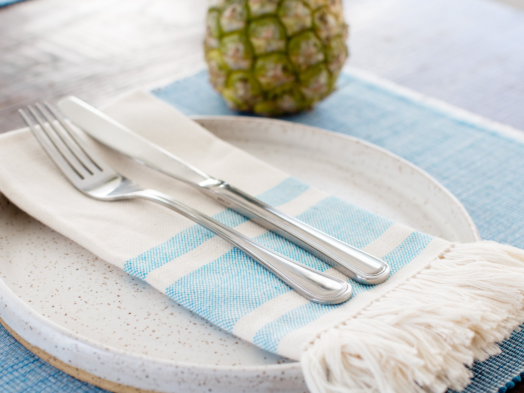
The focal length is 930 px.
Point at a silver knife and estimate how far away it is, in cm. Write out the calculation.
Location: (226, 194)
Endpoints: (58, 103), (384, 279)
Size in pixels = √((384 − 58)² + (279 − 103)²) = 370 px
True size ≈ 17.9 cm
Depth = focal length × true size / size in pixels = 930 × 17.9 / 370 = 45.0 cm
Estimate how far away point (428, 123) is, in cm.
58.2
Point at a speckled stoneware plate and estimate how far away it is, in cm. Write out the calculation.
Location: (151, 321)
Endpoints: (15, 336), (448, 193)
Size in pixels = √((448 − 15)² + (336 − 193)²) = 456 px
True size ≈ 19.9 cm
Depth = focal length × true size / size in pixels = 930 × 19.9 / 456 = 40.6 cm
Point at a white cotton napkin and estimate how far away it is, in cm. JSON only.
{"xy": [264, 312], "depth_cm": 37.8}
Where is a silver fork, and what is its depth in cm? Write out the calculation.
Location: (124, 187)
Endpoints: (18, 111), (347, 298)
Size in pixels = √((347 − 18)² + (298 − 111)²) = 378 px
True size ≈ 18.8 cm
Depth = focal length × true size / size in pixels = 930 × 18.8 / 378 = 46.3 cm
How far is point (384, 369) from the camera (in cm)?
33.9
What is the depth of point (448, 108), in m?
0.601
